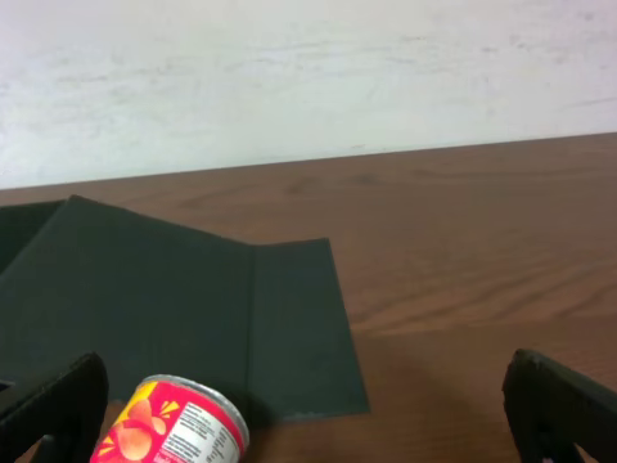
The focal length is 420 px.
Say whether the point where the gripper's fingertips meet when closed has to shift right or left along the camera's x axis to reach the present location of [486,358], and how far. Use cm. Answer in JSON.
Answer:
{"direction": "right", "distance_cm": 12.7}

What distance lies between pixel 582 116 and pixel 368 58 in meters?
0.33

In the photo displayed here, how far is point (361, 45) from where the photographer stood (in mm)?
544

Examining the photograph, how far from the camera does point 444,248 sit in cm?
40.6

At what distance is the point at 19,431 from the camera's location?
0.07 m

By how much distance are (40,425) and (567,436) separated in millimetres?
93

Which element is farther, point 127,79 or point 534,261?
point 127,79

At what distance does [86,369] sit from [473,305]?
312 mm

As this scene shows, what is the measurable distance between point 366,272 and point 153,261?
0.613 ft

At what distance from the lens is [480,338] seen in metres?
0.31

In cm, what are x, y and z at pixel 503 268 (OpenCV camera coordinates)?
(17.4, 3.3, 37.5)

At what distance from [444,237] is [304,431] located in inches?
9.63

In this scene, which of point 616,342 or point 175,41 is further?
point 175,41

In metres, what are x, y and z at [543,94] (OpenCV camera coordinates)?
(0.332, -0.194, 0.592)

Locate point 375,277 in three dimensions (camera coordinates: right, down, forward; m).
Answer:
(0.061, 0.041, 0.377)

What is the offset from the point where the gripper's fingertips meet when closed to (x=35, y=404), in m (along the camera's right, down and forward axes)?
(-0.044, -0.005, -0.025)

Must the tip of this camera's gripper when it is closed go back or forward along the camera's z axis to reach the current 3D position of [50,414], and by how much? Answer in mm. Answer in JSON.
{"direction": "back", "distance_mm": 21}

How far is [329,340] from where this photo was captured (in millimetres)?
318

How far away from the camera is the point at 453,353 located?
300 millimetres

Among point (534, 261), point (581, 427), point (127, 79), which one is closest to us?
point (581, 427)

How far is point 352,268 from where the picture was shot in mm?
390

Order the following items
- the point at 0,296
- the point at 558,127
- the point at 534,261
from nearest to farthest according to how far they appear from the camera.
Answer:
the point at 0,296, the point at 534,261, the point at 558,127

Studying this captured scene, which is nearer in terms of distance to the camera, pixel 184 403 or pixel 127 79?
pixel 184 403

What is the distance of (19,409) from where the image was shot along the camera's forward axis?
0.07 meters

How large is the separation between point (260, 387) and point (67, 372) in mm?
222

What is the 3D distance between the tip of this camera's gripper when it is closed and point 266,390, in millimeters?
204

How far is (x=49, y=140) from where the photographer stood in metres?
0.58
